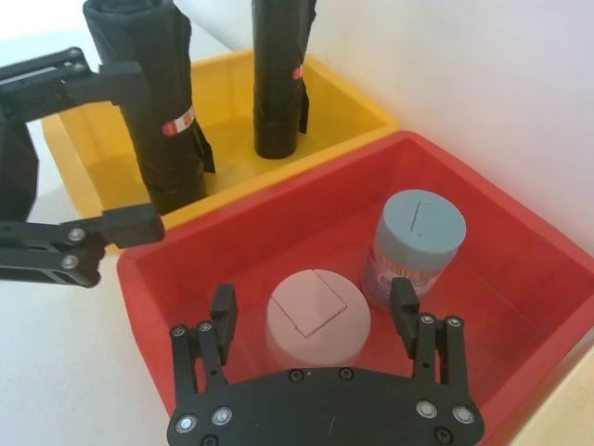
(1) In the actual world, the spot at pixel [264, 361] is how far from the spot at pixel [72, 224] (mm)?
Solution: 152
(2) In the actual world, the spot at pixel [30, 103] is how far from the spot at pixel [163, 195] (mm)?
Solution: 131
(3) In the actual world, the spot at pixel [425, 338] is how far from the spot at pixel [283, 409] (mm)?
Solution: 65
(4) depth from camera for the spot at pixel [72, 224]
(in mm)
Solution: 121
(5) Which of the spot at pixel [30, 103] and the spot at pixel [283, 409] is at the front, depth-wise?
Solution: spot at pixel [283, 409]
(6) How far is the spot at pixel [146, 236] from me, looking through this camera (mm)?
Solution: 134
